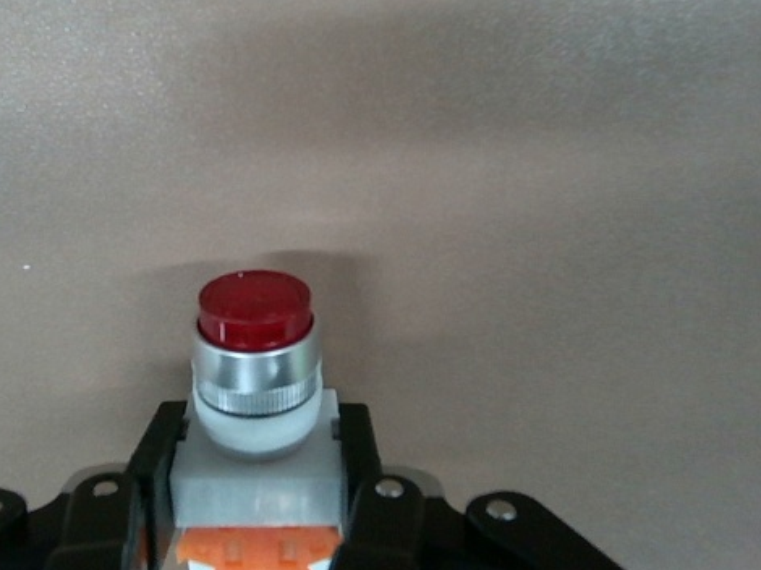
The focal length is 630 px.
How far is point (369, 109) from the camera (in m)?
0.15
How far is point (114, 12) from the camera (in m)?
0.14
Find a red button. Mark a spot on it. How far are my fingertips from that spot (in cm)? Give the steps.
Where the fingertips would meet: pixel (262, 461), depth ≈ 16.4 cm
Red button: pixel (251, 310), depth ≈ 12.9 cm
Ahead = object depth - fingertip depth = 12.9 - 16.4 = -3.5 cm
Right of the fingertips ≈ 0.0 cm
Down from the fingertips ≈ -4.5 cm
Distance = √(ahead² + right² + down²) = √((-3.5)² + 0.0² + (-4.5)²) = 5.7 cm
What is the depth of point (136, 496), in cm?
11.8
